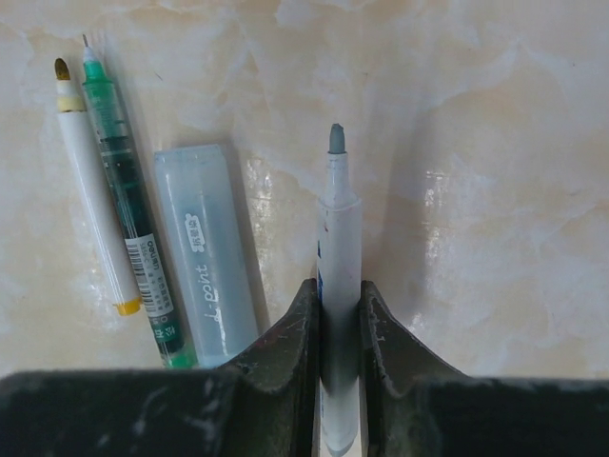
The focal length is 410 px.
<question>Compute the distance from the fingertips to the white pen at pixel [336, 262].
[A] 5.6 centimetres [B] 4.0 centimetres</question>
<answer>B</answer>
<question>Compute the distance from the fingertips to the green pen at pixel [107, 114].
[A] 18.8 centimetres [B] 36.2 centimetres [C] 9.8 centimetres</question>
<answer>C</answer>
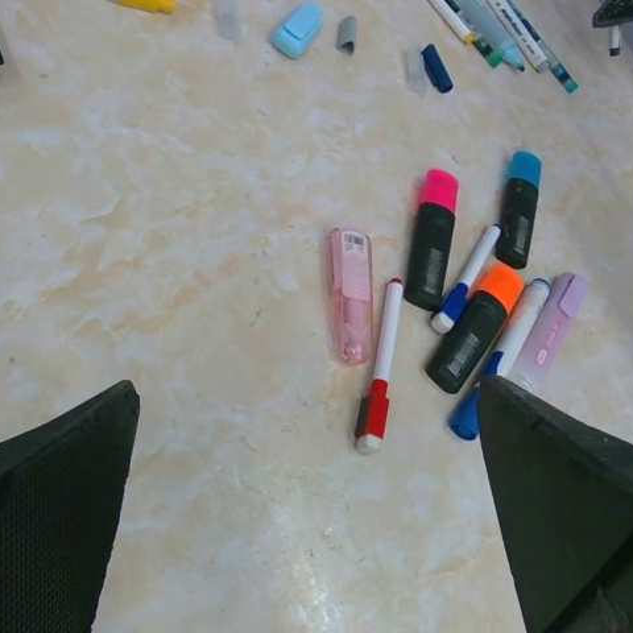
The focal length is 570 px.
<question>Compute the distance from the fingertips to the red-capped pen.
[A] 8.0 centimetres [B] 69.6 centimetres [C] 33.8 centimetres [D] 16.4 centimetres</question>
<answer>D</answer>
<question>Compute the distance from the fingertips to the blue-capped marker at pixel [455, 302].
[A] 12.0 centimetres [B] 23.5 centimetres</question>
<answer>B</answer>
